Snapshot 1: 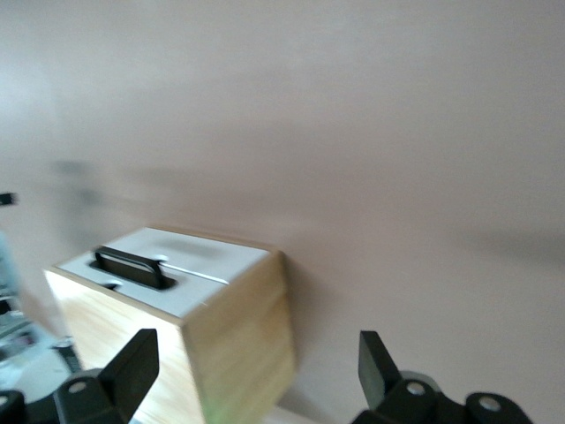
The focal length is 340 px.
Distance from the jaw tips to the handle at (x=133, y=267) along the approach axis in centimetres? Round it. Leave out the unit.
33
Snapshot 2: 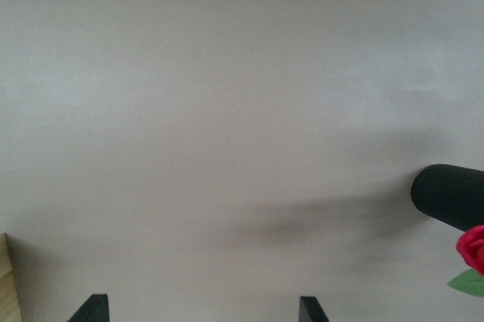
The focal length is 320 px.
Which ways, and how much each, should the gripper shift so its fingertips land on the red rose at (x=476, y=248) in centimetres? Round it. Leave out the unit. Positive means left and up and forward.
[-19, 1, 7]
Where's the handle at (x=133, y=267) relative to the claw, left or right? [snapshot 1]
left
